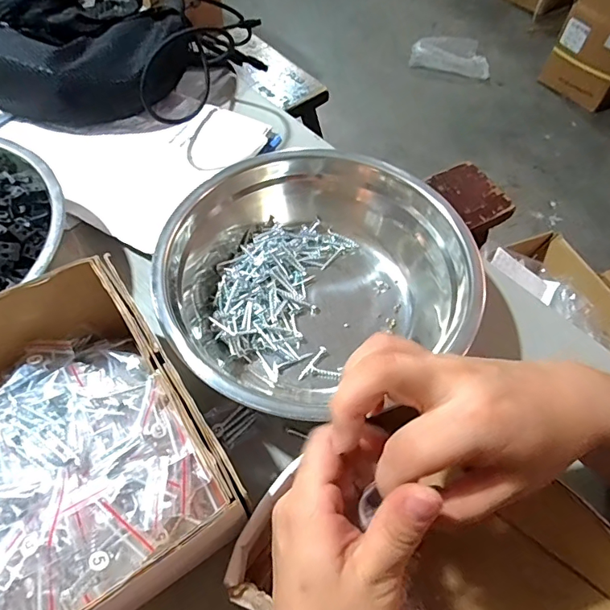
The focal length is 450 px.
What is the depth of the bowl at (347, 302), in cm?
41.0
